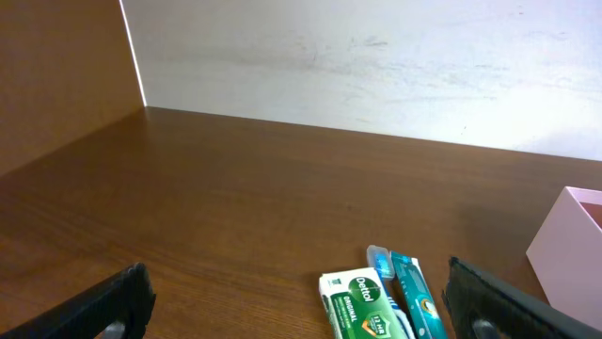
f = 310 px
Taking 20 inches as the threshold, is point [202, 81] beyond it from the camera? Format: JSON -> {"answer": true}
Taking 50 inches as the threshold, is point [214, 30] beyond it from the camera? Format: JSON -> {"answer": false}
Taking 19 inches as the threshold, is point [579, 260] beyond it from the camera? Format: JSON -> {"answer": false}
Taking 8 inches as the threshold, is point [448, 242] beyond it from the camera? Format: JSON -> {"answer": true}
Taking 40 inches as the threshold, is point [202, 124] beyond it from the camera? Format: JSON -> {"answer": false}
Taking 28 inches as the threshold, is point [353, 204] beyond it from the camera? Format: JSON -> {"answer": false}
